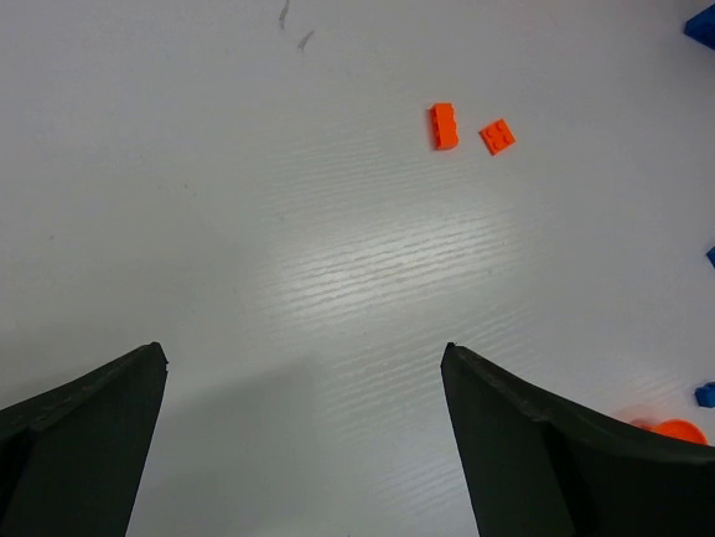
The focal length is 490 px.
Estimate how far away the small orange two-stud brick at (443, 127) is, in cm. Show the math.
Real size ≈ 2.6 cm
Opposite edges: (440, 103), (447, 149)
Size in the image = √((447 − 440)² + (149 − 103)²) = 47 px
Distance from the camera = focal length × real size ÷ size in the image = 490 × 2.6 ÷ 47 = 27.1 cm
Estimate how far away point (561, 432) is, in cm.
8.0
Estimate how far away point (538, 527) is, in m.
0.085
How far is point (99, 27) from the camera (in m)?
0.233
